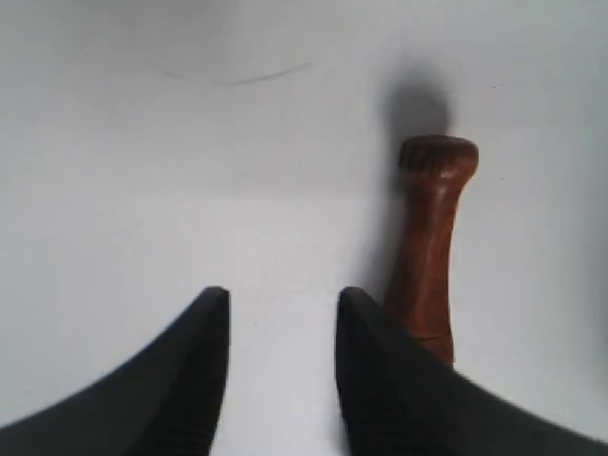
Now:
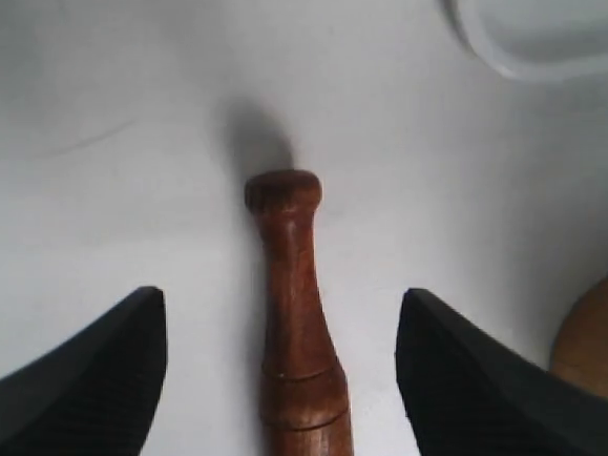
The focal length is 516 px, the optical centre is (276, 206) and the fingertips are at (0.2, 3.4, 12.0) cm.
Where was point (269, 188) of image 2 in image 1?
[434, 150]
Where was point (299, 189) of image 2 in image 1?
[462, 156]
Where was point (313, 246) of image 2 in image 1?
[455, 215]
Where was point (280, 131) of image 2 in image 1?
[444, 98]
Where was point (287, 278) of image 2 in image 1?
[426, 242]
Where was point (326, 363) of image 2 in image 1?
[443, 328]
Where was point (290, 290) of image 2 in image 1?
[426, 254]
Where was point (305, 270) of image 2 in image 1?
[444, 237]
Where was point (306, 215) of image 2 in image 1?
[460, 183]
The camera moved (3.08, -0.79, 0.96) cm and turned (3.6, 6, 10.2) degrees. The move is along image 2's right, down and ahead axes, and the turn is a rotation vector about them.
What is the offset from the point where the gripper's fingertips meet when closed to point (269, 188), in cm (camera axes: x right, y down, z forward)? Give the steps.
In image 1: (434, 150)
Lens distortion: small
Without the rotation = (434, 150) rotated by (-3.6, -6, -10.2) degrees = (367, 162)
Disparity in x = 367 - 269 = 98 px
Pixels from centre = 367 - 276 = 91 px
Depth = (focal length · move right - pixels from centre · move ahead) / disparity = (516 · 3.08 - 91 · 0.96) / 98 = (1589.28 - 87.36) / 98 = 1501.92 / 98 = 15.3 cm
Right of the camera = (x - centre x) · depth / focal length = (269 - 276) · 15.3 / 516 = -0.2 cm
Down from the camera = (y - centre y) · depth / focal length = (188 - 206) · 15.3 / 516 = -0.5 cm
From the fingertips = (right, down, depth) - fingertips = (-0.2, -0.5, 15.3) - (0.2, 3.4, 12.0) = (-0.4, -3.9, 3.3) cm
Between the fingers? no
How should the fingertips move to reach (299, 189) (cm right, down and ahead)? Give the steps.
In image 1: (462, 156)
Lens distortion: small
Without the rotation = (462, 156) rotated by (-3.6, -6, -10.2) degrees = (394, 163)
Disparity in x = 394 - 299 = 95 px
Pixels from centre = 394 - 276 = 118 px
Depth = (focal length · move right - pixels from centre · move ahead) / disparity = (516 · 3.08 - 118 · 0.96) / 95 = (1589.28 - 113.28) / 95 = 1476 / 95 = 15.5 cm
Right of the camera = (x - centre x) · depth / focal length = (299 - 276) · 15.5 / 516 = 0.7 cm
Down from the camera = (y - centre y) · depth / focal length = (189 - 206) · 15.5 / 516 = -0.5 cm
From the fingertips = (right, down, depth) - fingertips = (0.7, -0.5, 15.5) - (0.2, 3.4, 12.0) = (0.5, -3.9, 3.5) cm
Between the fingers? no
